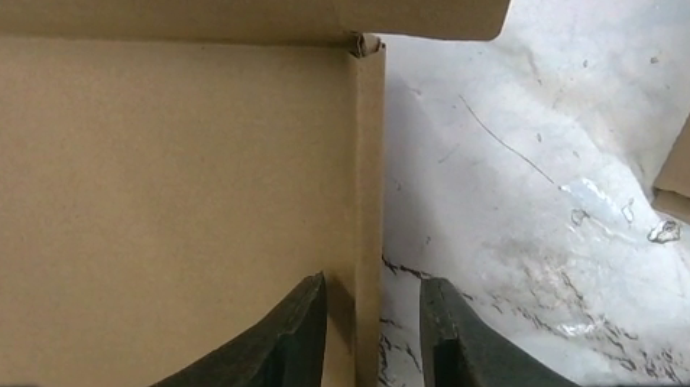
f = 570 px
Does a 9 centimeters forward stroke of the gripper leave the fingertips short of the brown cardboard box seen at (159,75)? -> No
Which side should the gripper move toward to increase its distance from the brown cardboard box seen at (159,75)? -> Right
